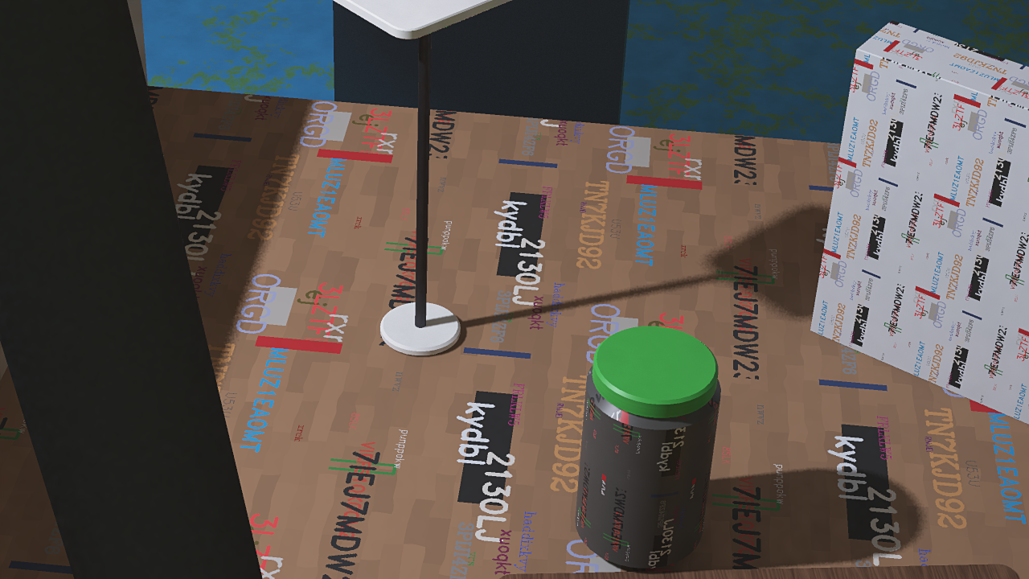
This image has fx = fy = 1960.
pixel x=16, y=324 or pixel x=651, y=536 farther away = pixel x=651, y=536
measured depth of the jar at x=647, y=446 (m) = 1.26
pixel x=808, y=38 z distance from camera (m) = 3.33
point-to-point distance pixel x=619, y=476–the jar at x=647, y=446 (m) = 0.03
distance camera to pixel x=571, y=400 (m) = 1.47
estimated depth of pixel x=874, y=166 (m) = 1.44
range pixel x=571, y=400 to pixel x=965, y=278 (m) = 0.30
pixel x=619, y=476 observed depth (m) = 1.28
